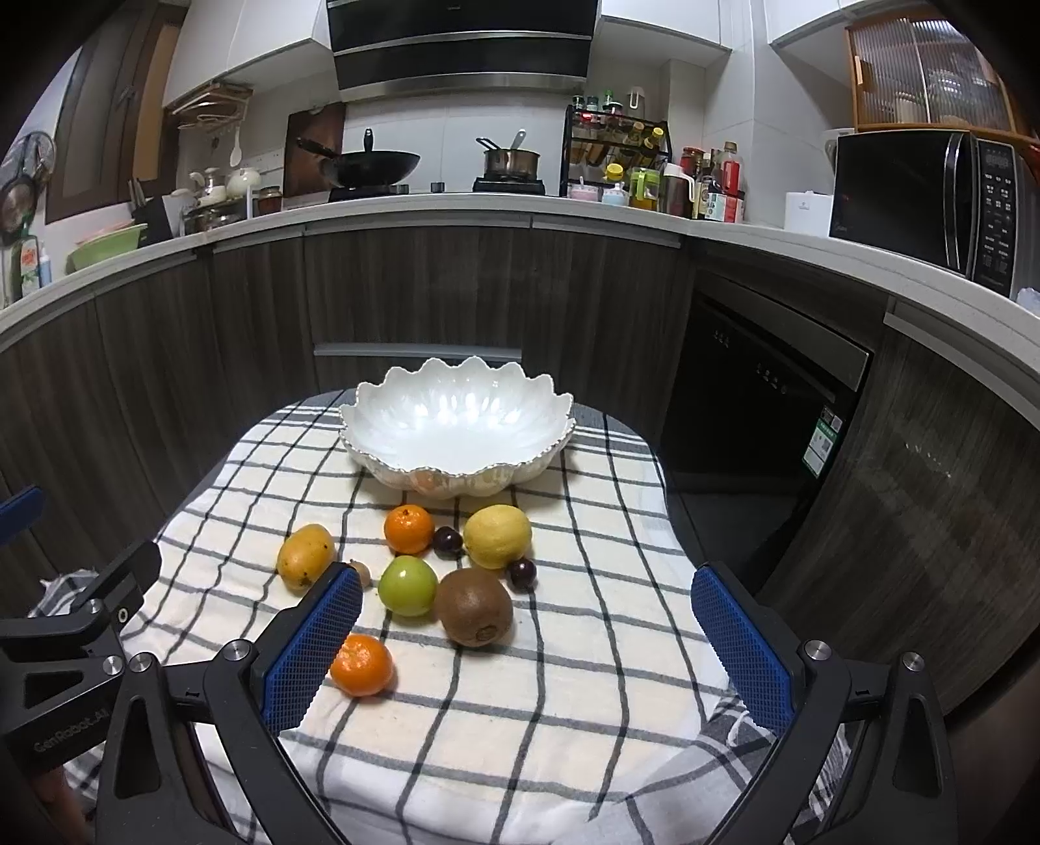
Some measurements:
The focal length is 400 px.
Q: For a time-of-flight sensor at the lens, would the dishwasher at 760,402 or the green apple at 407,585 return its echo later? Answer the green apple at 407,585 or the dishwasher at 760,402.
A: the dishwasher
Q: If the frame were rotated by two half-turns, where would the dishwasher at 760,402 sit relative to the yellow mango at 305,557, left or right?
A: right
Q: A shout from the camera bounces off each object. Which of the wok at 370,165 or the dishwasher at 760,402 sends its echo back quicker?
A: the dishwasher
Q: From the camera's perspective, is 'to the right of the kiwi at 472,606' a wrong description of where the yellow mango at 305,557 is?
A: yes
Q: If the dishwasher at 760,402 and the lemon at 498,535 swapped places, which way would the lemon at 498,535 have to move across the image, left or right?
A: right
